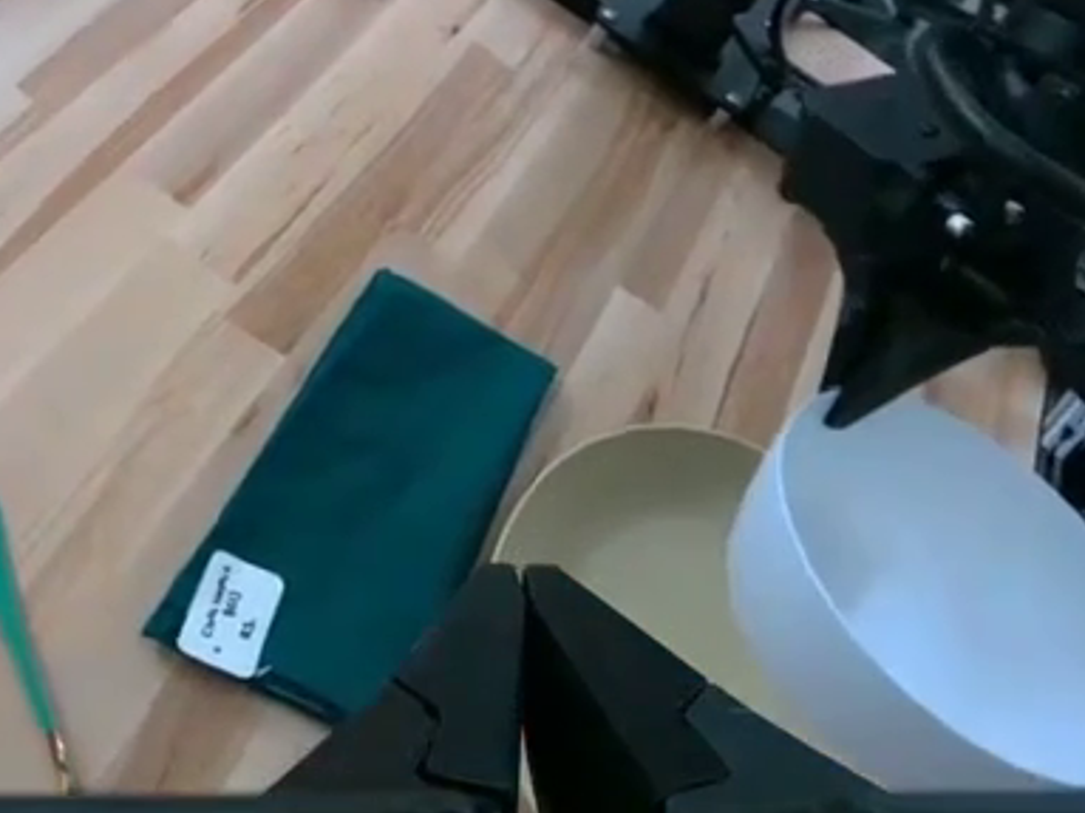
Input: I'm curious how wide the white tag located at (233, 604) is.
Output: Approximately 1.3 inches.
Input: How long would the white tag located at (233, 604) be if I held it up to a ruler?
Output: Approximately 1.9 inches.
Input: What is the true 3D distance from the white tag located at (233, 604) to the white bowl located at (939, 610)?
Output: Approximately 11.5 inches.
Input: What depth would a depth sensor at the camera report for the white tag located at (233, 604)?
Output: Approximately 15.7 inches.
Input: Looking at this photo, what's the depth of the white bowl located at (939, 610)?
Output: Approximately 14.3 inches.
